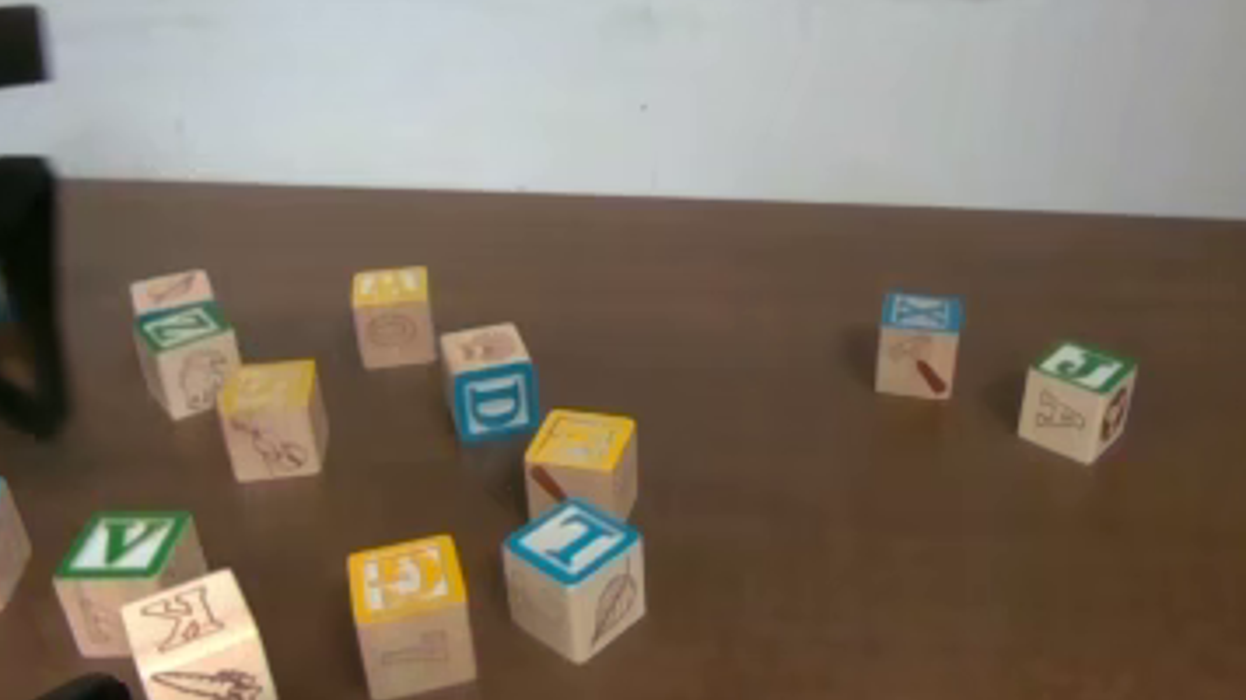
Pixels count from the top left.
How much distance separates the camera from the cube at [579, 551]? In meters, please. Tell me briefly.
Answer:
The range from the camera to the cube at [579, 551] is 0.328 meters.
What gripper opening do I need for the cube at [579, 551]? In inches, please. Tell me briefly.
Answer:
A gripper closing on the cube at [579, 551] needs an opening of about 1.8 inches.
